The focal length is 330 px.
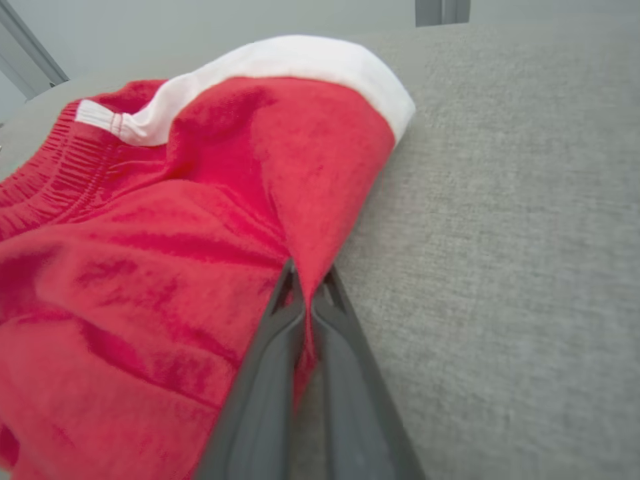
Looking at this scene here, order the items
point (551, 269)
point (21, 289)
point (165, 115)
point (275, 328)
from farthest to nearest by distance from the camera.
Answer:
1. point (165, 115)
2. point (21, 289)
3. point (551, 269)
4. point (275, 328)

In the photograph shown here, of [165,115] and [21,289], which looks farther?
[165,115]

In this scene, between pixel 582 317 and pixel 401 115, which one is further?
pixel 401 115

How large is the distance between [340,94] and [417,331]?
3.27 inches

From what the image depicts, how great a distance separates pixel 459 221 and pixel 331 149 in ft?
0.161

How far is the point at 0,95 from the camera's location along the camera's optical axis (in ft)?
2.522

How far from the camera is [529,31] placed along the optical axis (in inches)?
7.24

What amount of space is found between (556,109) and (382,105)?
7.3 centimetres

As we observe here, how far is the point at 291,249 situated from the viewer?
0.329ft

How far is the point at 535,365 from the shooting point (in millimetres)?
84

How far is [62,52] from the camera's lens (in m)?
0.803

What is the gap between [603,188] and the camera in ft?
0.357

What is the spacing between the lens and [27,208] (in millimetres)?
144

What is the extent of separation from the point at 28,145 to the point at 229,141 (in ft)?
0.861

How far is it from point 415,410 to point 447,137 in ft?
0.346

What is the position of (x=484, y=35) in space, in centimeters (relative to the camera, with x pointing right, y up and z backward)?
(9.4, 11.7, -19.2)

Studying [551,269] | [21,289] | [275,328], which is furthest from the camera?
[21,289]

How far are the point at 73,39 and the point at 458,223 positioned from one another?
1.034 metres

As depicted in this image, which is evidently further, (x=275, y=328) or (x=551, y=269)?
(x=551, y=269)

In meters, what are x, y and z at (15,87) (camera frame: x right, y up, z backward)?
(-0.803, 0.404, -0.794)

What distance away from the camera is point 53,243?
11.5 centimetres

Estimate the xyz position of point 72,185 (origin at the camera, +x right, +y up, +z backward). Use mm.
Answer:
(-121, 27, -153)

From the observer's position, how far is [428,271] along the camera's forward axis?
10.5cm
